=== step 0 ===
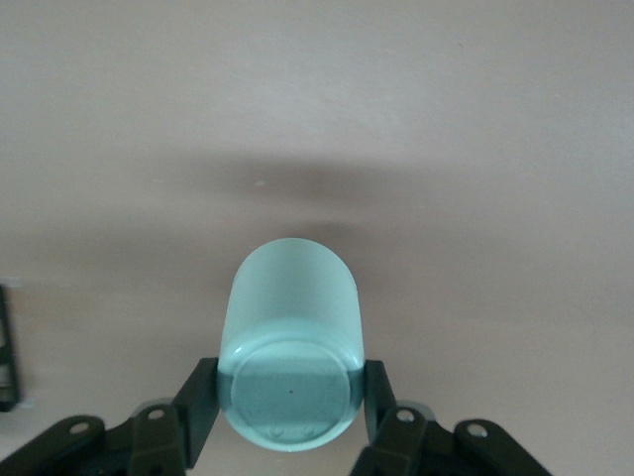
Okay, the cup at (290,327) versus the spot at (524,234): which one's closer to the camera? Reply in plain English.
Closer: the cup at (290,327)

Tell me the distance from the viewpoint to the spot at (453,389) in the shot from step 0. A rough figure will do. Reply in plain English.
Depth: 385 mm.

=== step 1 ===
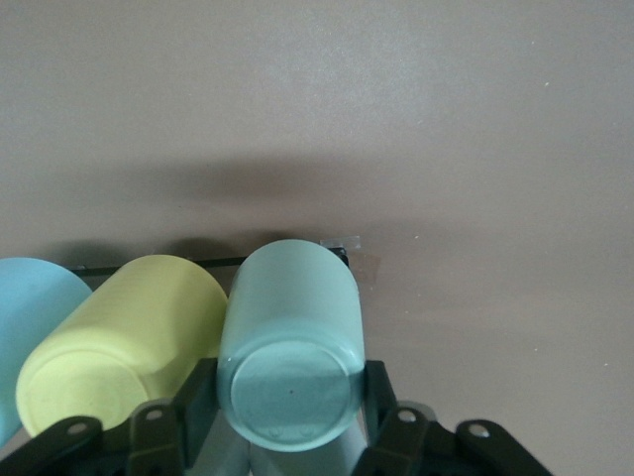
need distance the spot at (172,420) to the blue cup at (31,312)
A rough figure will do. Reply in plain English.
About 103 mm.

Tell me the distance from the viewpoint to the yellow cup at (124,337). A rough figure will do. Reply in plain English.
Somewhere near 142 mm.

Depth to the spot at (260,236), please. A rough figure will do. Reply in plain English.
Its depth is about 287 mm.

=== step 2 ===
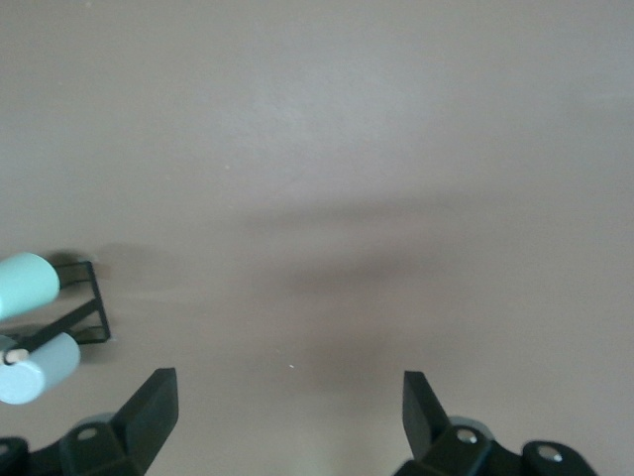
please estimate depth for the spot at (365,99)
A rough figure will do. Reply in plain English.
Roughly 528 mm from the viewpoint.

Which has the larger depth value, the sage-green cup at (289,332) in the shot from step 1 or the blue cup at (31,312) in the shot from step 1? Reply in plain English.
Probably the blue cup.

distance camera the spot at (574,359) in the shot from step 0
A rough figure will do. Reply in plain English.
Its depth is about 377 mm.

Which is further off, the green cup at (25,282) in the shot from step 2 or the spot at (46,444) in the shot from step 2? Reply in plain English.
That would be the spot at (46,444) in the shot from step 2.

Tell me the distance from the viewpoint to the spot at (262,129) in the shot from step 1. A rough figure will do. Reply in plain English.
265 mm or so.

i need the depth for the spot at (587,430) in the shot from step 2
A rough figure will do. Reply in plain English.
636 mm from the camera.

